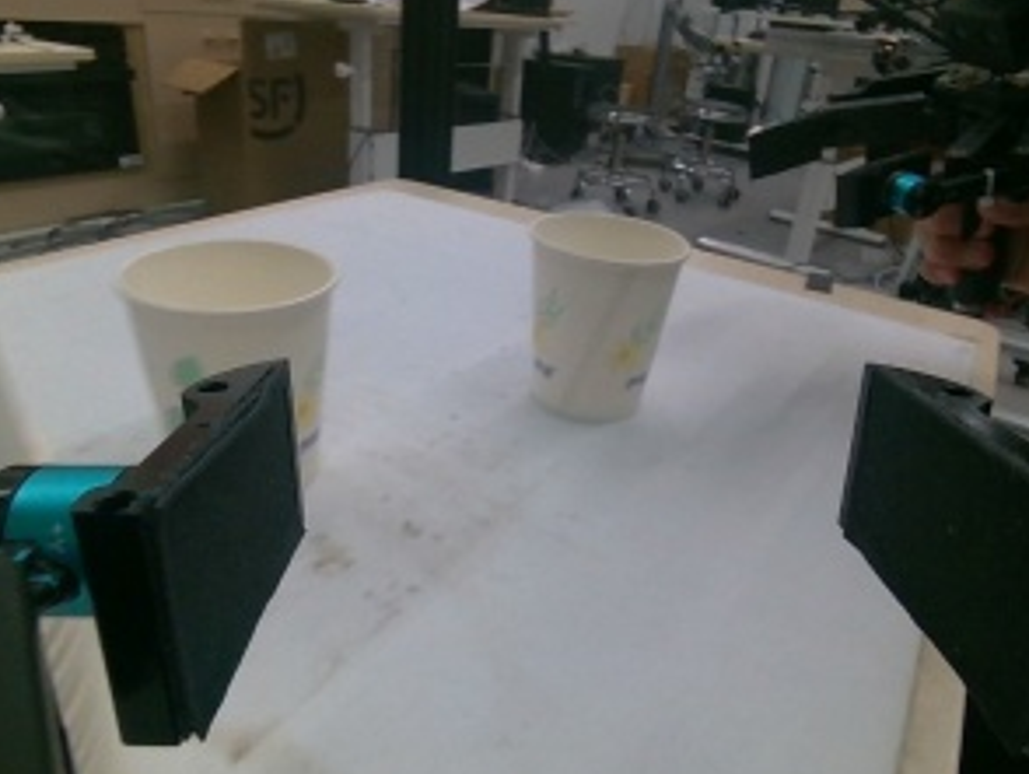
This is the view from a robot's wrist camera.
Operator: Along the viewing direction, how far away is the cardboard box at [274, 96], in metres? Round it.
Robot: About 2.38 metres.
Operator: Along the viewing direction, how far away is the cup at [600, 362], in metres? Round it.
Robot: About 0.33 metres.
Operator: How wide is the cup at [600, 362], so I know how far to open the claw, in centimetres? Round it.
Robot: I'd estimate 5 centimetres.
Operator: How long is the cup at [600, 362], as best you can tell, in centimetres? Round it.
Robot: Somewhere around 10 centimetres.
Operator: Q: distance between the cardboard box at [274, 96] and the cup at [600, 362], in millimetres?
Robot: Looks like 2367 millimetres.
